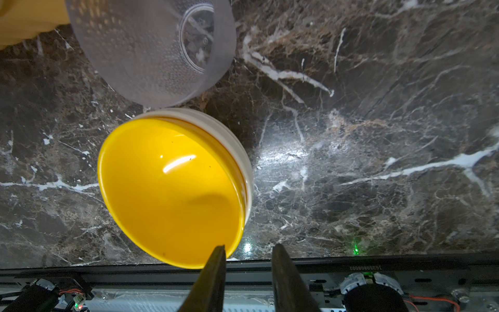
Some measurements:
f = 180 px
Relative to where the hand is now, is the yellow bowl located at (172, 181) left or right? left
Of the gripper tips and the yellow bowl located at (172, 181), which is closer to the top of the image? the yellow bowl located at (172, 181)
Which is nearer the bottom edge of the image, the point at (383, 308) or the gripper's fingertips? the point at (383, 308)
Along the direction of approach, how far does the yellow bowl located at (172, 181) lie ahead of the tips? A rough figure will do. approximately 8 centimetres
